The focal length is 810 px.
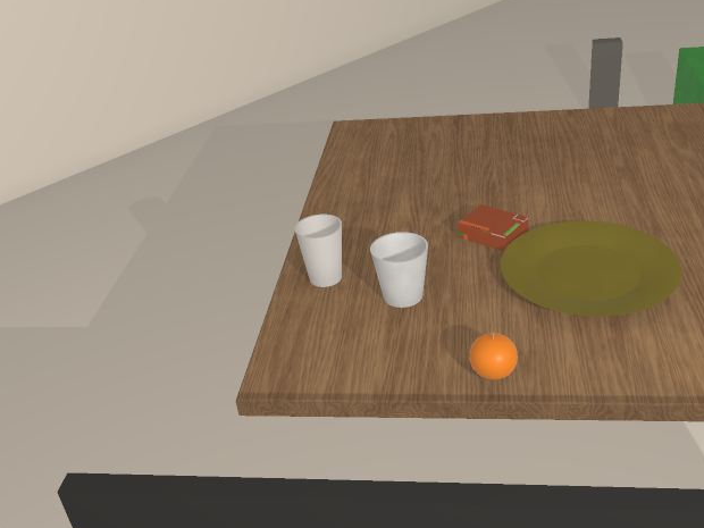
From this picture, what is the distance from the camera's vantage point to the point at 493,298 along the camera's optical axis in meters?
1.198

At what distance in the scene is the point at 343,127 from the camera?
5.855 feet

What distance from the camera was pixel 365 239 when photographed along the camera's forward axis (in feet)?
4.518

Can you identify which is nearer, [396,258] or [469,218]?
[396,258]

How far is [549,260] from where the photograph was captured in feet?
4.129

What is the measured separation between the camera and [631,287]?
117.8 centimetres

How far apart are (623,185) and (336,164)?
0.550 meters

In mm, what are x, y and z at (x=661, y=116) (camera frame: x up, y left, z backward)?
(301, -631, -1665)

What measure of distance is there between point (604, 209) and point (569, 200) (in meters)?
0.065

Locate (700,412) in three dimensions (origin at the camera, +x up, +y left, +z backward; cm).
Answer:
(-17.9, -41.8, -98.3)

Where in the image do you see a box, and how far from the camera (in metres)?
[492, 227], 1.311 metres

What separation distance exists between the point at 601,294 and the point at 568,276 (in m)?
0.063

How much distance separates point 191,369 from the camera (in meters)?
2.292

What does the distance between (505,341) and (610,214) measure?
1.472ft

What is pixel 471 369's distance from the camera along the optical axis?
107.0cm

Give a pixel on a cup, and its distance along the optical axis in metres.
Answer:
(401, 275), 1.159 metres

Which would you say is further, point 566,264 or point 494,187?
point 494,187

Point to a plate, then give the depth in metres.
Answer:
(591, 268), 1.229 metres

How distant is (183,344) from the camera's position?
7.855 ft

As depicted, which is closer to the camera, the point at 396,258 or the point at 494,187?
the point at 396,258
